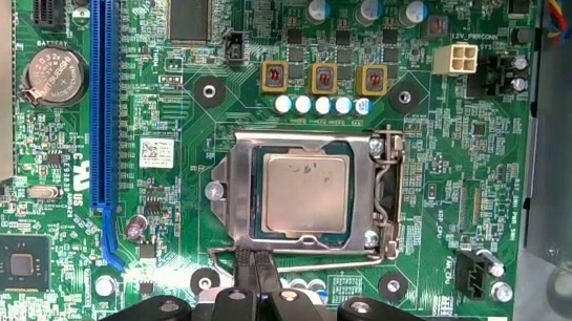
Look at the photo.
Q: Which horizontal direction in the frame leads the coin battery located at 51,77 to the cpu located at 304,189?
A: Right.
Q: Would you say the coin battery located at 51,77 is narrower than 50 millimeters?
A: Yes.
Q: In the image, to move the coin battery located at 51,77 to the cpu located at 304,189, is the direction down or up?
A: Down.
